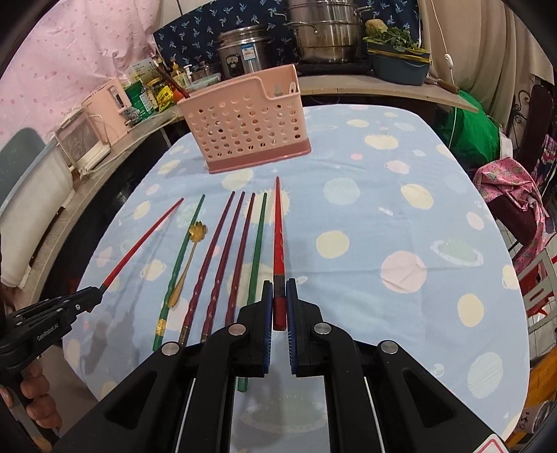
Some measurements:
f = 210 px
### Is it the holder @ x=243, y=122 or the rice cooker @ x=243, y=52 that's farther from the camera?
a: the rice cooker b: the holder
a

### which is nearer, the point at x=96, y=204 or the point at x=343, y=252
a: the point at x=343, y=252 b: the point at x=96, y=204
a

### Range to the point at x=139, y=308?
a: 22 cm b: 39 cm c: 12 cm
a

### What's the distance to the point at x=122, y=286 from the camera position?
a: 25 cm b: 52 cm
a

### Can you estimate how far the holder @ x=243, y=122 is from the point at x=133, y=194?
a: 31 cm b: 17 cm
a

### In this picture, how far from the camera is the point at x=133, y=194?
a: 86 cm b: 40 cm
b

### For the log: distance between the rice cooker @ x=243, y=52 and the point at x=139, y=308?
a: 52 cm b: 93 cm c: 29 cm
b

